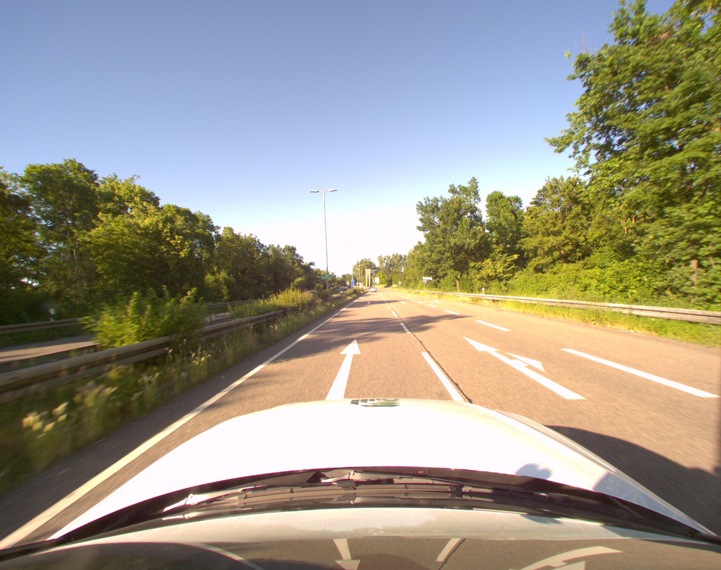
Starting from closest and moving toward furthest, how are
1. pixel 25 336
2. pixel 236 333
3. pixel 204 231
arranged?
pixel 236 333
pixel 25 336
pixel 204 231

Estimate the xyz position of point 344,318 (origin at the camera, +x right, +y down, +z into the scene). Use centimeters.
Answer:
(-80, 167, 1475)

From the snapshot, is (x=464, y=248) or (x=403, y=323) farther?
(x=464, y=248)

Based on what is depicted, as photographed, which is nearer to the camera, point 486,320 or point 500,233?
point 486,320

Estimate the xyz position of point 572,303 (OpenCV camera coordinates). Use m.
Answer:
(9.07, 0.78, 12.36)

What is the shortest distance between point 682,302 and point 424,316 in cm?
919

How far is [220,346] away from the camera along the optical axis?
657cm

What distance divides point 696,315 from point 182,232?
30.4 meters

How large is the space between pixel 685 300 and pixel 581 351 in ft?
17.4

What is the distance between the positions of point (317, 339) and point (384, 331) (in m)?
2.49

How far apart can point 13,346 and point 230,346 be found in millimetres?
11193

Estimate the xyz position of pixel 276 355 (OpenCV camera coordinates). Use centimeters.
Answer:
(-191, 159, 678)

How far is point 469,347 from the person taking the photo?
23.7 feet

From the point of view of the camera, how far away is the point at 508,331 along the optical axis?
9.36 meters

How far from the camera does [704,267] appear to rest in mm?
8525

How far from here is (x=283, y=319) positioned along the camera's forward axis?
10687 mm

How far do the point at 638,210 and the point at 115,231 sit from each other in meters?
31.9

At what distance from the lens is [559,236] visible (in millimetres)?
32254

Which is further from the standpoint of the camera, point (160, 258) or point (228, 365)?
point (160, 258)

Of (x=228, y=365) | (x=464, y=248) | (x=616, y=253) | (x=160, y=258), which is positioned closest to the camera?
(x=228, y=365)

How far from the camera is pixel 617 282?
1257 cm

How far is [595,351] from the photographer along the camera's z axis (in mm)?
6488

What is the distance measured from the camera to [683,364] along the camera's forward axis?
521 cm
